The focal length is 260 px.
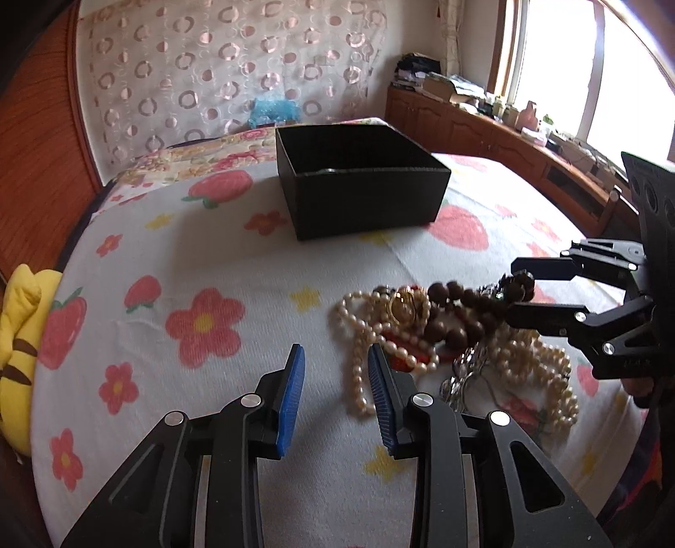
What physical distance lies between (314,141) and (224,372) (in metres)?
0.237

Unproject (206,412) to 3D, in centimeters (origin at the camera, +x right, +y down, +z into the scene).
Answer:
(-6.8, 6.5, 11.0)

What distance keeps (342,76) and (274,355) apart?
218.0 centimetres

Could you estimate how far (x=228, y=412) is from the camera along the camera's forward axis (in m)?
0.068

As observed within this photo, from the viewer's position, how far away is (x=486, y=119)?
1.092 meters

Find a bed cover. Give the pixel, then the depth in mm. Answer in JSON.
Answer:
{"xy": [210, 261], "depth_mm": 178}

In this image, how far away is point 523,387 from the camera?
0.126 meters

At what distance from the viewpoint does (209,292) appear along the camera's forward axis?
0.160 m

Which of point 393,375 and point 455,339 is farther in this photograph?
point 455,339

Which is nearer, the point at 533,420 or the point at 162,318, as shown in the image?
the point at 533,420

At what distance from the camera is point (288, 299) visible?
0.161 m

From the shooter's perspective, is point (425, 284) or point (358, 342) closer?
point (358, 342)

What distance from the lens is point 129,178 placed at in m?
0.766

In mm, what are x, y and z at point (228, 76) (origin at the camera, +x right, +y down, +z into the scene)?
(-776, -1496, 1270)

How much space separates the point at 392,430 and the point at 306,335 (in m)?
0.086

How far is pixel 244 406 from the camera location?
0.237ft

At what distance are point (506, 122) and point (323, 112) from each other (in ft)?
4.527

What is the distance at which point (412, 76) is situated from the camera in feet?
4.907
